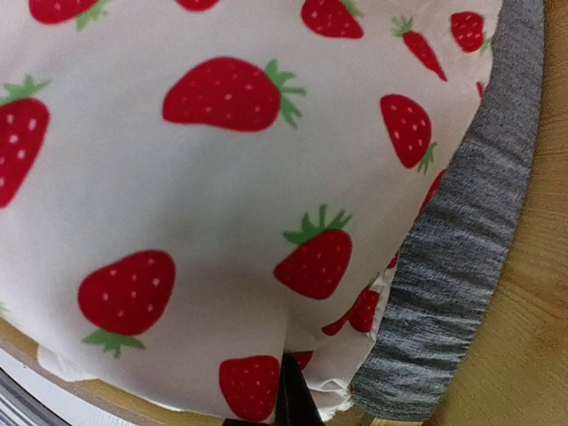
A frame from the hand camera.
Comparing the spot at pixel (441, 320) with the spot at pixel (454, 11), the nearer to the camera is the spot at pixel (454, 11).
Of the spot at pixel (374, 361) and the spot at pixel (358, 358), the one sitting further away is the spot at pixel (374, 361).
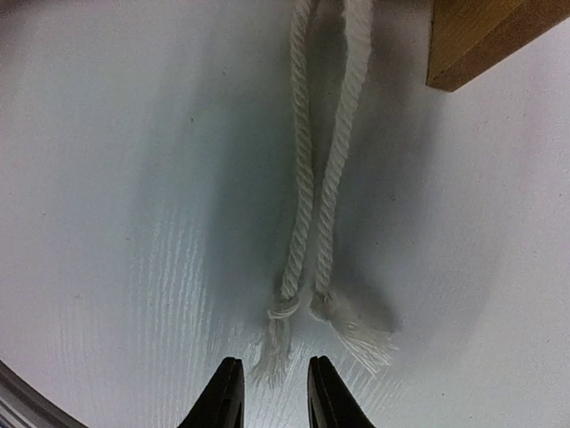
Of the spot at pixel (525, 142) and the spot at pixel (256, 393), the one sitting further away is the spot at pixel (256, 393).
